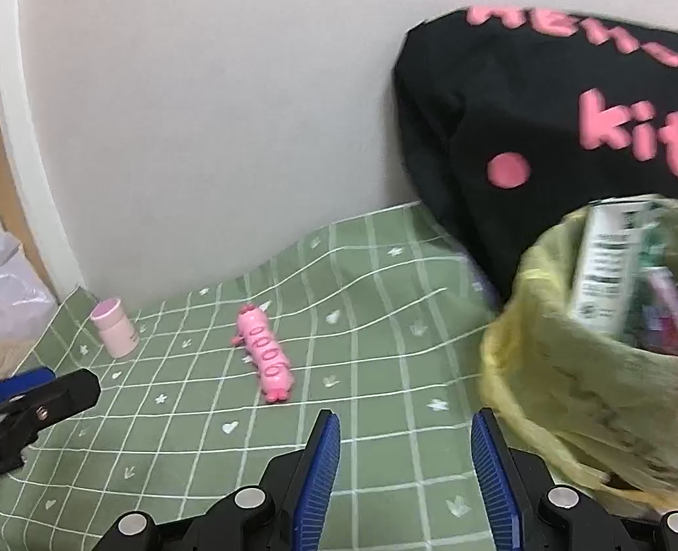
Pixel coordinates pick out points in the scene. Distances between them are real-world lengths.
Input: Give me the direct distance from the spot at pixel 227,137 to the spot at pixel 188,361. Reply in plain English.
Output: That's roughly 27.7 cm.
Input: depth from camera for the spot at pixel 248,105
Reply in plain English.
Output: That's 46.8 cm.
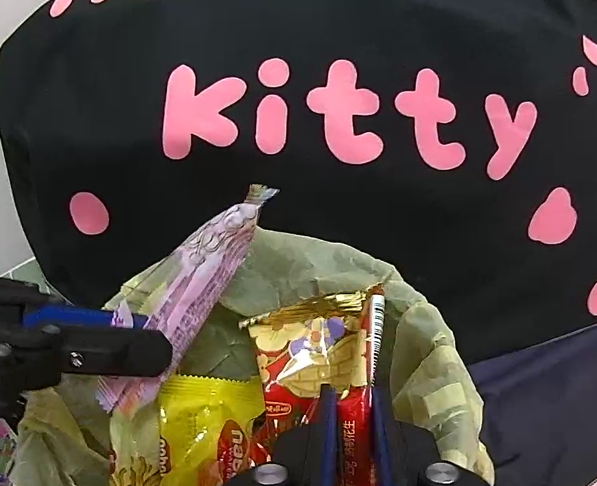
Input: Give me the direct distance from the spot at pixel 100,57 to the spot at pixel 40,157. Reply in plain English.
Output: That's roughly 8.7 cm.
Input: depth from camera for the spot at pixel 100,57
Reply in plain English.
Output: That's 24.7 cm.
